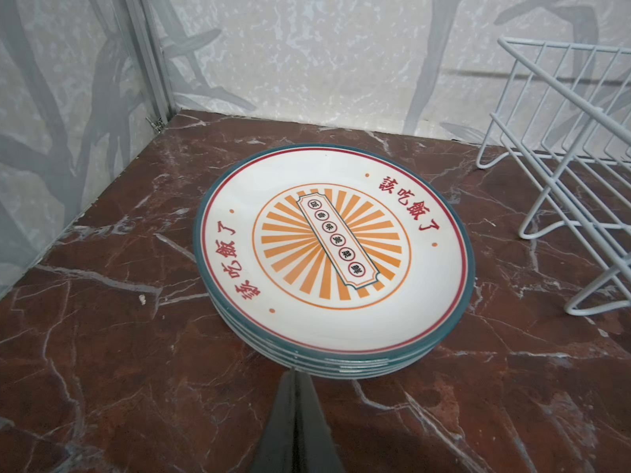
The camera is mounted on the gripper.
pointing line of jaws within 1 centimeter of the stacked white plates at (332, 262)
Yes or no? No
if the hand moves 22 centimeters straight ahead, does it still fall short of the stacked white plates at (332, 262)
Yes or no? No
